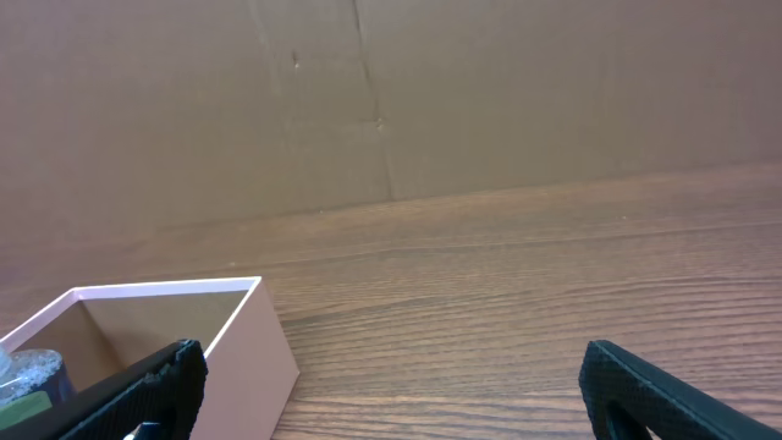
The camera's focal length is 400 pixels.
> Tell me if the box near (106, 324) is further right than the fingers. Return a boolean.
False
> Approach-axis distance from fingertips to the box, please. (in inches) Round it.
8in.
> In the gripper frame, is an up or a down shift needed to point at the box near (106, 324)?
Down.
